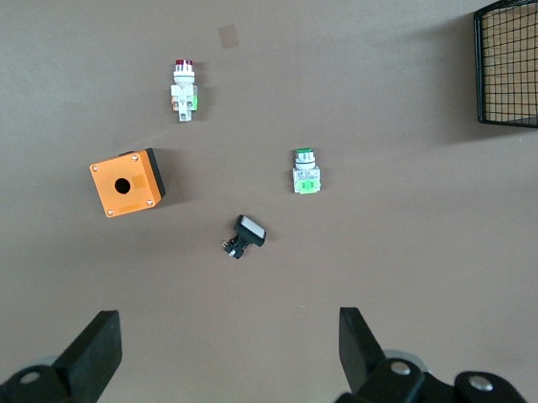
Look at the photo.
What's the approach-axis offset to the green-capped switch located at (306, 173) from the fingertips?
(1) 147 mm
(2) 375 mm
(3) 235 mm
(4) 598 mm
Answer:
(2)
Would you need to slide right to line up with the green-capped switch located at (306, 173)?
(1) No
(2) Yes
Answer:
(2)
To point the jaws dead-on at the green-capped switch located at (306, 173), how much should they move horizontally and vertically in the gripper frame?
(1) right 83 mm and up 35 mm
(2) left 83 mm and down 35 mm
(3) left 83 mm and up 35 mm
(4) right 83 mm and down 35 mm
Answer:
(1)
